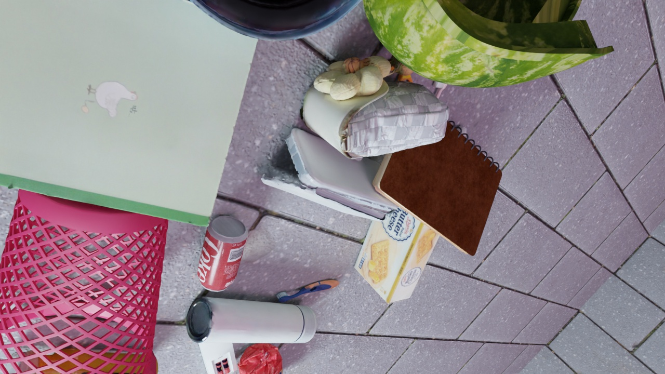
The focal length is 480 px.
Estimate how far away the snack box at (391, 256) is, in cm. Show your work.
Opposite edges: (413, 216), (376, 292)
True size parallel to the image plane ≈ 14.7 cm
Size in pixels = sqrt((413 - 376)^2 + (292 - 216)^2) = 85 px
Distance from the camera = focal length * true size / size in pixels = 480 * 14.7 / 85 = 83.0 cm
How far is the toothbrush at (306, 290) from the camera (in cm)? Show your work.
Opposite edges: (277, 298), (338, 281)
True size parallel to the image plane ≈ 11.3 cm
Size in pixels = sqrt((338 - 277)^2 + (298 - 281)^2) = 63 px
Distance from the camera = focal length * true size / size in pixels = 480 * 11.3 / 63 = 86.1 cm
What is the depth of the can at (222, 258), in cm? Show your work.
Opposite edges: (231, 216), (211, 291)
True size parallel to the image plane ≈ 10.4 cm
Size in pixels = sqrt((231 - 211)^2 + (291 - 216)^2) = 78 px
Distance from the camera = focal length * true size / size in pixels = 480 * 10.4 / 78 = 64.0 cm
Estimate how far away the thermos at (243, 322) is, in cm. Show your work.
Opposite edges: (186, 319), (316, 322)
True size parallel to the image plane ≈ 21.0 cm
Size in pixels = sqrt((316 - 186)^2 + (322 - 319)^2) = 130 px
Distance from the camera = focal length * true size / size in pixels = 480 * 21.0 / 130 = 77.5 cm
